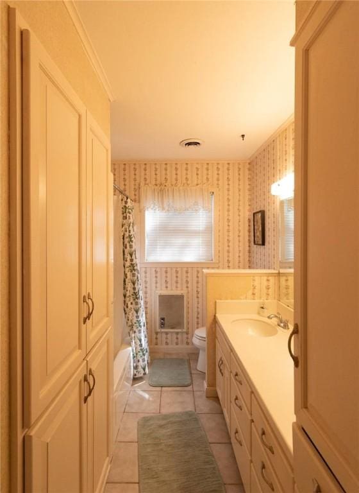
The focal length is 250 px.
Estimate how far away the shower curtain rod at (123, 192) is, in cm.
249.0
